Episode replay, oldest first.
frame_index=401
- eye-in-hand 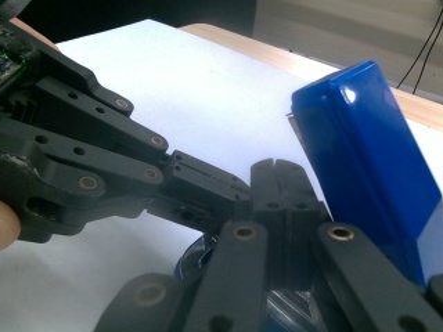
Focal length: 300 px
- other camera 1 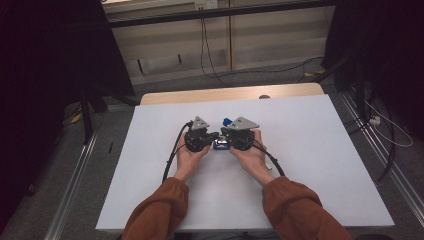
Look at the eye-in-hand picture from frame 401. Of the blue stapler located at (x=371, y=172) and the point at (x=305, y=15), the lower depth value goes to the blue stapler located at (x=371, y=172).
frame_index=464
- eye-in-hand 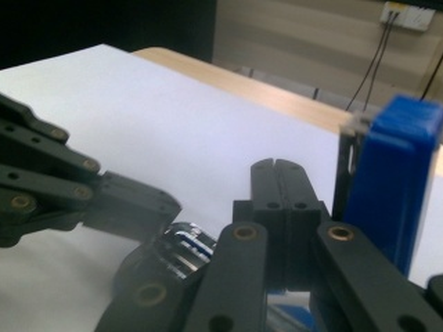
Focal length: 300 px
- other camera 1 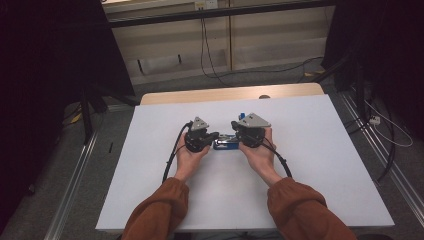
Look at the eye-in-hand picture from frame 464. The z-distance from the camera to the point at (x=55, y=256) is 19 cm.
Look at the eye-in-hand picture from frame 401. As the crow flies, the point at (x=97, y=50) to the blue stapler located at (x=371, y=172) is 37 cm.
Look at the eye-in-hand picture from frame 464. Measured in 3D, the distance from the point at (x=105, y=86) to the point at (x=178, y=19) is 75 cm.
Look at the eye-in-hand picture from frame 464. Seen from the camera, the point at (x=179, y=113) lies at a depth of 32 cm.
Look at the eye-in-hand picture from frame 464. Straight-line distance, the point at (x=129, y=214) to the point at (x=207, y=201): 9 cm.
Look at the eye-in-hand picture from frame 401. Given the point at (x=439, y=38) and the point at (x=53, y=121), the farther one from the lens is the point at (x=439, y=38).
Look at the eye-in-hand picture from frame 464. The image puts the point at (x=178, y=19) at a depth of 101 cm.
